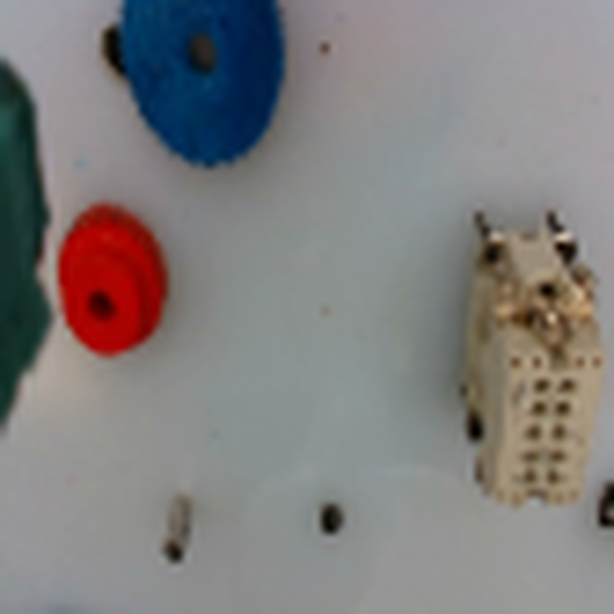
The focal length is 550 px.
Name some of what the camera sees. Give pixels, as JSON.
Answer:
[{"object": "red gear", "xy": [113, 274]}, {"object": "blue gear", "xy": [201, 76]}]

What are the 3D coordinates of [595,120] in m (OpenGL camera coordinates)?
(0.139, 0.091, -0.244)

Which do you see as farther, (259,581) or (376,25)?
(259,581)

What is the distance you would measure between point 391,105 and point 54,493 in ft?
1.064

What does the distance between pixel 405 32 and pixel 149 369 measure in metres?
0.222

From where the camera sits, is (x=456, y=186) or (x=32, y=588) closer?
(x=456, y=186)

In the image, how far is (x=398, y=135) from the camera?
0.254 meters

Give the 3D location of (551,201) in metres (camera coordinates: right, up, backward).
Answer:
(0.121, 0.053, -0.259)

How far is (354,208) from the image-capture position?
269mm

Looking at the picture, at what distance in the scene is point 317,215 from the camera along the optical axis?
10.60 inches

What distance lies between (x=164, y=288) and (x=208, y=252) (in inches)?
1.33

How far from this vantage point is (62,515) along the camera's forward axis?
35.5cm

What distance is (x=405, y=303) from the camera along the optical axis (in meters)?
0.285

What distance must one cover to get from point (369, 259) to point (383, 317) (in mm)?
33

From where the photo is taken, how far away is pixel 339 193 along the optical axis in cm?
26.5

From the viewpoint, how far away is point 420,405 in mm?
307

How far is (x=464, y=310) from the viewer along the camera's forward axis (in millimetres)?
284
